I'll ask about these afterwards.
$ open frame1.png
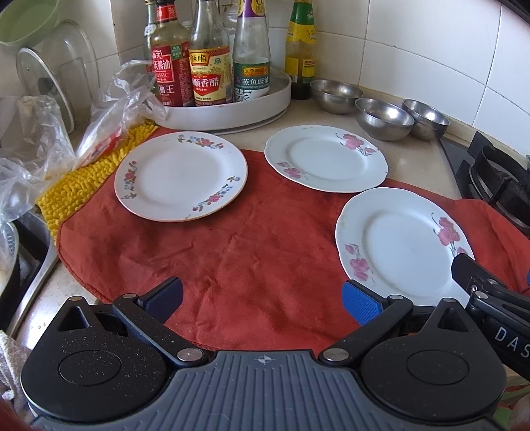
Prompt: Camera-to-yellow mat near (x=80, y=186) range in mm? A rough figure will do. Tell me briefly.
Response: 282mm from the camera.

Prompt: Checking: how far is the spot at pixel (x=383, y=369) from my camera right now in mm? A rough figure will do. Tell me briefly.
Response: 48mm from the camera.

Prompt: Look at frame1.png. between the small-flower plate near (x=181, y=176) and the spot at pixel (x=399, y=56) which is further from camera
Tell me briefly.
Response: The spot at pixel (x=399, y=56), I'd say.

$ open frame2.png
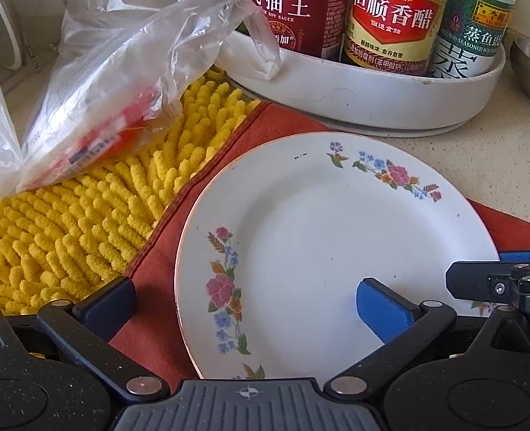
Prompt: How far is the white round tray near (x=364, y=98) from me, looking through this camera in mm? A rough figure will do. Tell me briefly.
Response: 204mm or so.

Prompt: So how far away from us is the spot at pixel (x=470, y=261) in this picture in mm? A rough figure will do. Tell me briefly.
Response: It's 149mm away.

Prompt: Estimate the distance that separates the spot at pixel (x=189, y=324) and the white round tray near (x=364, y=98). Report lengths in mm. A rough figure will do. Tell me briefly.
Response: That's roughly 169mm.

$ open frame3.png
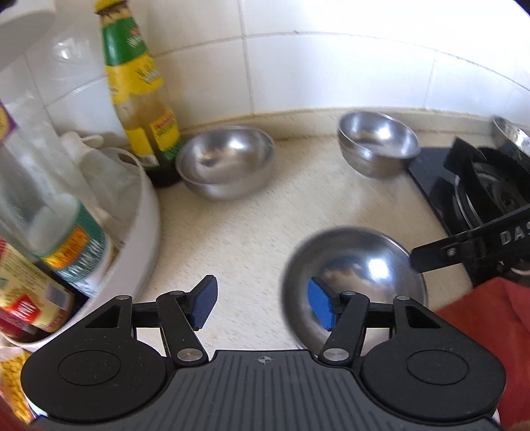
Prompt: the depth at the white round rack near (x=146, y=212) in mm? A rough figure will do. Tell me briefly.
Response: It's roughly 231mm from the lens.

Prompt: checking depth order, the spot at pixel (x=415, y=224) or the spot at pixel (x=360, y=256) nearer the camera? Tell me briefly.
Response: the spot at pixel (x=360, y=256)

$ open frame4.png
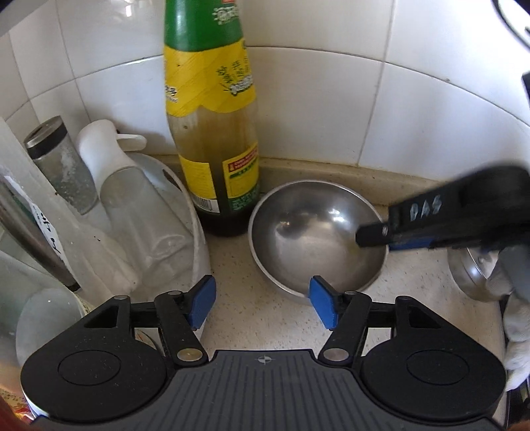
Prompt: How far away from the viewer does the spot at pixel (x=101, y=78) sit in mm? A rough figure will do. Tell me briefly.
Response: 189mm from the camera.

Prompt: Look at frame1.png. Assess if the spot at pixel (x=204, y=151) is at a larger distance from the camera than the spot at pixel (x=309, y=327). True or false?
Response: True

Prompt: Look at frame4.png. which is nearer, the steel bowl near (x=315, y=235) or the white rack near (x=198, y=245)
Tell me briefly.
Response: That's the white rack.

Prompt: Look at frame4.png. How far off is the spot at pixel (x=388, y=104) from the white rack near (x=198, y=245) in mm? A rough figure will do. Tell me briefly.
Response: About 210mm, straight-line.

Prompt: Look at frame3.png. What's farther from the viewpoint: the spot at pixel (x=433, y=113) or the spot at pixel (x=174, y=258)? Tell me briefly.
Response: the spot at pixel (x=433, y=113)

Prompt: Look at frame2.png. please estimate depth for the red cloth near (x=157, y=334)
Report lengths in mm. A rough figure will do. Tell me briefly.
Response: Maybe 136mm.

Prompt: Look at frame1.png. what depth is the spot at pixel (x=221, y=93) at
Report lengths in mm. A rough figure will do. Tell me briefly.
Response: Maybe 341mm.

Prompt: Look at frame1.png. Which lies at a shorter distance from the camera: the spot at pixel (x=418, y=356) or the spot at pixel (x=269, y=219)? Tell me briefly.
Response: The spot at pixel (x=418, y=356) is closest.

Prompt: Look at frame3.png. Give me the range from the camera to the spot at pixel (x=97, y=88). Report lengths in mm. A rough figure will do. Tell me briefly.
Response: I'd say 250mm.

